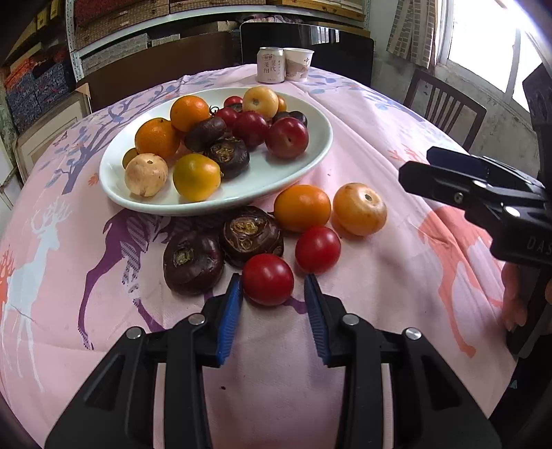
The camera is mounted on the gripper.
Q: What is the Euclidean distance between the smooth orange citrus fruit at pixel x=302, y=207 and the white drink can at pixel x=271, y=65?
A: 16 inches
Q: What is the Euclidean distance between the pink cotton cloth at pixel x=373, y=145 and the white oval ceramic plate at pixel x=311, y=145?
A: 4 inches
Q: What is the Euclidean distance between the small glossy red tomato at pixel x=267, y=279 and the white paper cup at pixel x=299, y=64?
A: 19 inches
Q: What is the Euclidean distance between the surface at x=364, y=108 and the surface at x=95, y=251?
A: 17 inches
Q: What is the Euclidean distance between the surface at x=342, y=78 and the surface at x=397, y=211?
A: 18 inches
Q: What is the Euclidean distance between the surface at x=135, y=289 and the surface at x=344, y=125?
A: 12 inches
